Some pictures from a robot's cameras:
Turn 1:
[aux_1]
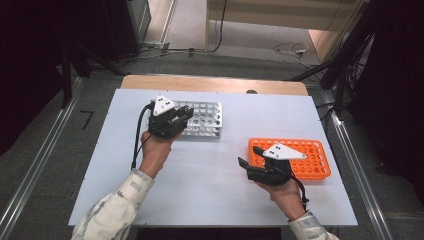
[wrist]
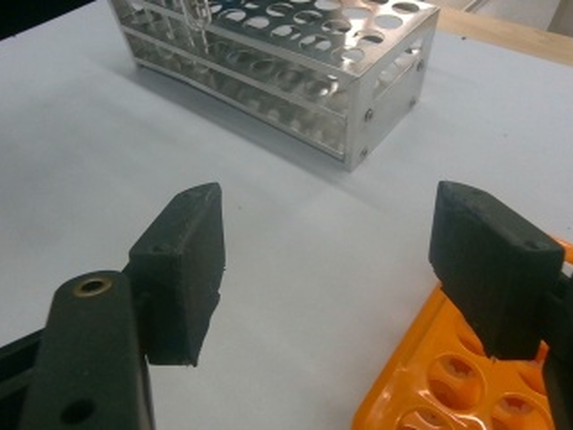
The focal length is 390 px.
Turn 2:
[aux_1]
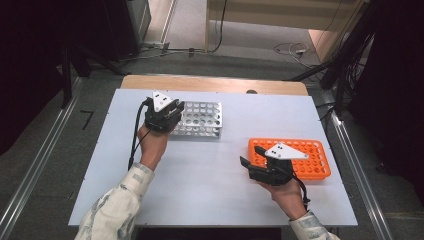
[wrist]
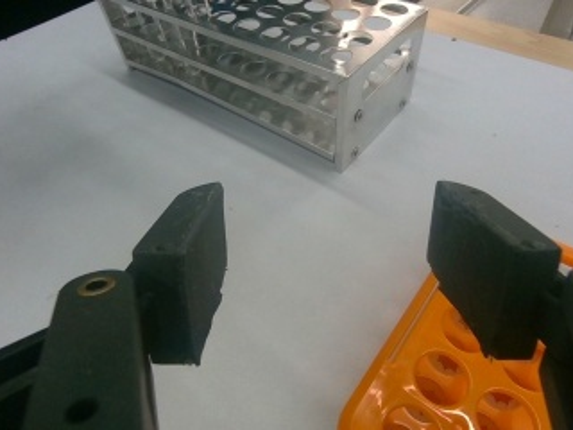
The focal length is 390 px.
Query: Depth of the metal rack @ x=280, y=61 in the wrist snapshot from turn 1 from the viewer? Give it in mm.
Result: 257 mm.
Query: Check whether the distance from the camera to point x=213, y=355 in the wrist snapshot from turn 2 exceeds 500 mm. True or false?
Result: False.
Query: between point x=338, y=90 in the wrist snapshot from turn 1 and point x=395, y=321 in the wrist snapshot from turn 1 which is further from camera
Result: Point x=338, y=90 in the wrist snapshot from turn 1.
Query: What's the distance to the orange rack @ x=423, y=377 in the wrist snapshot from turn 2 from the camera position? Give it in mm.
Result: 134 mm.
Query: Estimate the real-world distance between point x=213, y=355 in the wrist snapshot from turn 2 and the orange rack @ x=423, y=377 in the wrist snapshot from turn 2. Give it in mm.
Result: 103 mm.
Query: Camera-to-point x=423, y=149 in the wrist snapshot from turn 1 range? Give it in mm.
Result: 273 mm.
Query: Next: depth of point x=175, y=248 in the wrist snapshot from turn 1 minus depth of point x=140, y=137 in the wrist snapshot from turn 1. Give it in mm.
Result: -231 mm.
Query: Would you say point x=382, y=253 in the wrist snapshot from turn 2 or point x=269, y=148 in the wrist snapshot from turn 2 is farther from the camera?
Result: Point x=269, y=148 in the wrist snapshot from turn 2.
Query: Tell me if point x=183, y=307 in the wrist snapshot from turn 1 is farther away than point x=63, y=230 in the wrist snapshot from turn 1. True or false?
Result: False.
